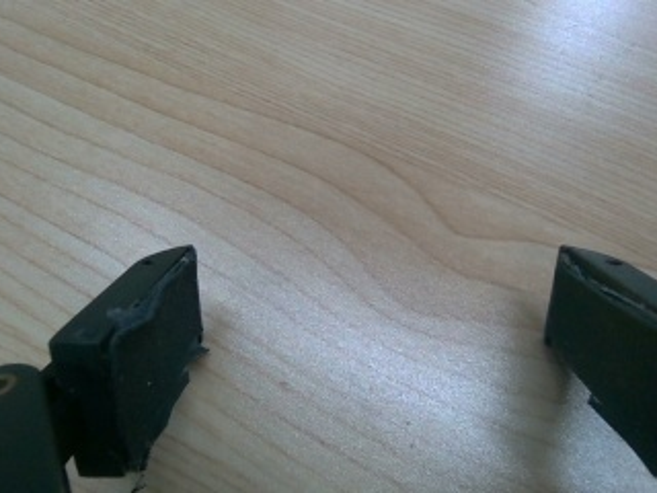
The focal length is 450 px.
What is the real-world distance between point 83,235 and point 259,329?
54 millimetres

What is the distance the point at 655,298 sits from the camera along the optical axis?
66 millimetres

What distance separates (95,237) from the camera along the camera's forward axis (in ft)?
0.386

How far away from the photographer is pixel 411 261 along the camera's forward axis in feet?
0.373

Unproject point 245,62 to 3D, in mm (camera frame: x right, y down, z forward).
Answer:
(-28, -61, 148)

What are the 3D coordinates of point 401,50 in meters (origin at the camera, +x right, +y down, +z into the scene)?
(0.025, -0.066, 0.150)

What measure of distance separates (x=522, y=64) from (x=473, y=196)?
2.26 inches

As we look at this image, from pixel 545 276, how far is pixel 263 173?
0.080 meters

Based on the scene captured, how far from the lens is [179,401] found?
99mm

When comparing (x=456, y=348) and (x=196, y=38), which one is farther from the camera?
(x=196, y=38)

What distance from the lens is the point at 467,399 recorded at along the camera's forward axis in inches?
3.88

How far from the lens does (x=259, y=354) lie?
0.339 ft

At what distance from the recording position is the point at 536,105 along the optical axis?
0.138 metres

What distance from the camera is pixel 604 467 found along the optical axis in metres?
0.092

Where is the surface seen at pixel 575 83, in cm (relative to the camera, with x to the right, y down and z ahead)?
(8.0, -5.3, 14.2)

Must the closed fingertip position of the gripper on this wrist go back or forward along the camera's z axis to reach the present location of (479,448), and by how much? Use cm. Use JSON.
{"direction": "back", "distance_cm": 1.8}

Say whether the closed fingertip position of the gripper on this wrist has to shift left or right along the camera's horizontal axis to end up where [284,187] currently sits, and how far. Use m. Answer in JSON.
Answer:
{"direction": "left", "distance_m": 0.023}

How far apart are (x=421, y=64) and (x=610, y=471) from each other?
124 mm

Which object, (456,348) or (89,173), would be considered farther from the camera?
(89,173)

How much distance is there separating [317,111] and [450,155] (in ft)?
0.140

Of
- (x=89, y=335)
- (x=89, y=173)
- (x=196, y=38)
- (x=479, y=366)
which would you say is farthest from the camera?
(x=196, y=38)

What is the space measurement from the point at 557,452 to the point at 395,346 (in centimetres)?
4.0

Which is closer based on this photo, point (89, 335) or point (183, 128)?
point (89, 335)

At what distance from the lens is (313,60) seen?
0.487 feet

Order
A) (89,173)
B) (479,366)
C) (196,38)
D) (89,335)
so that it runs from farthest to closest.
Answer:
1. (196,38)
2. (89,173)
3. (479,366)
4. (89,335)

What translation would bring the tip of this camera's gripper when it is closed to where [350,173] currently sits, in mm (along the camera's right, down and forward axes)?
(-5, -27, 14)

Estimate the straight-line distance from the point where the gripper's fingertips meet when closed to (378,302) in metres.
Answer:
0.008
